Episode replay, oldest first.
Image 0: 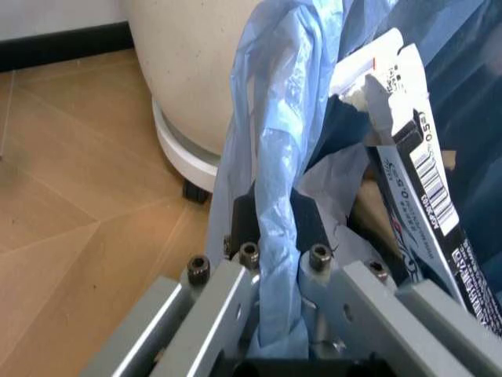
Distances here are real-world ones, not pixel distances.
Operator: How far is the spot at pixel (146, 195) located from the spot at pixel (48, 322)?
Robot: approximately 23.7 cm
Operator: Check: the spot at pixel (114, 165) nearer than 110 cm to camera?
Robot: yes
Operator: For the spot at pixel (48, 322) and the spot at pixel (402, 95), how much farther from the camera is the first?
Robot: approximately 30.8 cm
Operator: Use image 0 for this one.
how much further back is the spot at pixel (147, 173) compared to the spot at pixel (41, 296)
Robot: approximately 14.0 cm
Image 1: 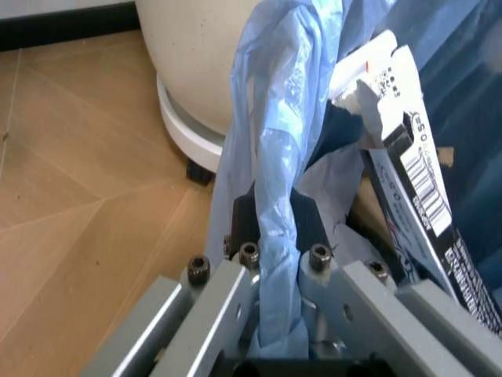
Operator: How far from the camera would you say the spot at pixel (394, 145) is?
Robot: approximately 13.3 cm
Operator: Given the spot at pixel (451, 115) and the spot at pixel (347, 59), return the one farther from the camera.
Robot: the spot at pixel (451, 115)
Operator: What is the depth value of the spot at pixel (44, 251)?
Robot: approximately 48.5 cm
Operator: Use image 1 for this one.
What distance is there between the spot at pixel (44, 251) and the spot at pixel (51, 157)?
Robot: approximately 18.5 cm
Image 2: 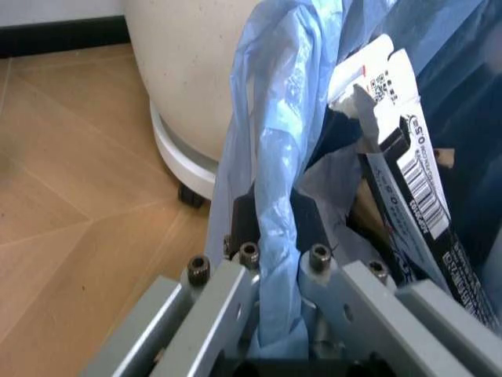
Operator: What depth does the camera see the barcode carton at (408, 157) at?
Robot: approximately 14.4 cm
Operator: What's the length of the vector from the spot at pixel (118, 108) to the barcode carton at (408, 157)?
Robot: approximately 68.2 cm
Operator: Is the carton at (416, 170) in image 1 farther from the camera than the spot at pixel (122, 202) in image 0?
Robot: no
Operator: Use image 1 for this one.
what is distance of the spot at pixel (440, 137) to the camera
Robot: approximately 19.6 cm
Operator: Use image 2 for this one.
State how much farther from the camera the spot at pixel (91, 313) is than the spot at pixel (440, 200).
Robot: approximately 28.7 cm
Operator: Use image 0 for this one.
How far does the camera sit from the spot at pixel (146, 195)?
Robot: approximately 56.0 cm
